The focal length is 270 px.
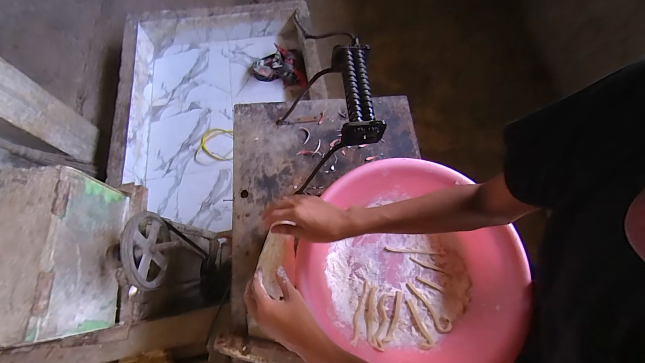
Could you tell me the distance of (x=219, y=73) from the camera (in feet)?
6.087

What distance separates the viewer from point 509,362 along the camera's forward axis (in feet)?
1.408

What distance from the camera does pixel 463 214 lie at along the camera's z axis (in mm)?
433

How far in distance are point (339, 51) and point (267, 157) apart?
309 millimetres

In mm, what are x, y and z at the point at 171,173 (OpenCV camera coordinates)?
(-860, -46, 1549)

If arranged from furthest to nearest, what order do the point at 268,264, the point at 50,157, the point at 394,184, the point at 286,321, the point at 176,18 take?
1. the point at 176,18
2. the point at 50,157
3. the point at 394,184
4. the point at 268,264
5. the point at 286,321

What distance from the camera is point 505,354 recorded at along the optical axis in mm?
438

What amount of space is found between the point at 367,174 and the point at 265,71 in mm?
1462

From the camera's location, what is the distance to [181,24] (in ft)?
5.828

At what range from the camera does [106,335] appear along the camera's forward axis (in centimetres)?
67.0

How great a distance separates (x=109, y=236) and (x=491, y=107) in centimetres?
195.6

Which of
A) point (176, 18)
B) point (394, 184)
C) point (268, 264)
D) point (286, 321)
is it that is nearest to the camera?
point (286, 321)

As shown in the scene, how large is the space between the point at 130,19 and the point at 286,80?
3.029ft

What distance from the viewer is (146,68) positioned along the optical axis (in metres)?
1.723

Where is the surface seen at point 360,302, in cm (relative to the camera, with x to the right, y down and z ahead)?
(7.8, 25.1, 56.5)

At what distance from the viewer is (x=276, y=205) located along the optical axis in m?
0.472

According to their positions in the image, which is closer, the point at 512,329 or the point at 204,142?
the point at 512,329

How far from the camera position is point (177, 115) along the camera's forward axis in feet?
5.618

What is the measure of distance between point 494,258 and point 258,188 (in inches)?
20.57

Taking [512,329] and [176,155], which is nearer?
[512,329]

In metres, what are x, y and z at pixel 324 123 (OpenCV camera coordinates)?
(0.006, -0.156, 0.727)

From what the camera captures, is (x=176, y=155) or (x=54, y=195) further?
(x=176, y=155)

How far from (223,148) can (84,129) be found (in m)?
0.722
